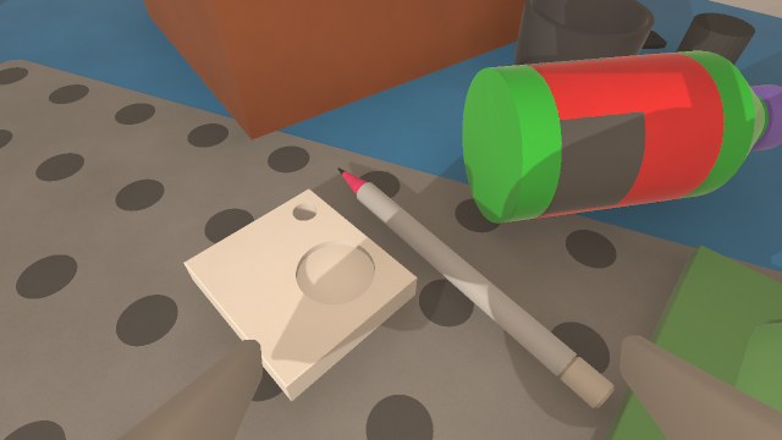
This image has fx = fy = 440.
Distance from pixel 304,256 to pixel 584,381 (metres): 0.108 meters
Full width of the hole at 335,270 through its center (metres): 0.030 meters
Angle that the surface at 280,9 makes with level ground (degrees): 90°
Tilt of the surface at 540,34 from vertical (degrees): 2°
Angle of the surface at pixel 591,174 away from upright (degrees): 15°
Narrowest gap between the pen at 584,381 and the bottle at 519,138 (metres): 0.023 meters
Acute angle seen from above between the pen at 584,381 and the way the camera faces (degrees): 42°
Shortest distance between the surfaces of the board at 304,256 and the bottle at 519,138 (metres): 0.044 meters
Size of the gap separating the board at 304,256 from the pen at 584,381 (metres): 0.013 meters
